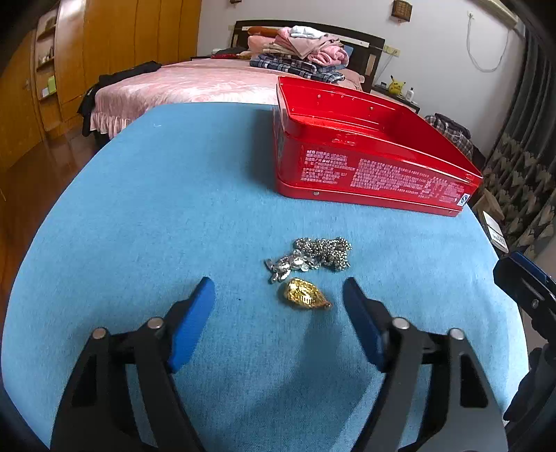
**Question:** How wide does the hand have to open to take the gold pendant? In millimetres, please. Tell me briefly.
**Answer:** My estimate is 16 mm.

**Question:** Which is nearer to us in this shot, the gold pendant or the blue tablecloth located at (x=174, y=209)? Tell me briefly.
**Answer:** It looks like the gold pendant is nearer.

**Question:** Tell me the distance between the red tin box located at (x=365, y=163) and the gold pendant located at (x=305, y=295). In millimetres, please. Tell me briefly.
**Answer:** ~110 mm

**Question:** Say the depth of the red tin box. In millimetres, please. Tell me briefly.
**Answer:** The red tin box sits about 155 mm away.

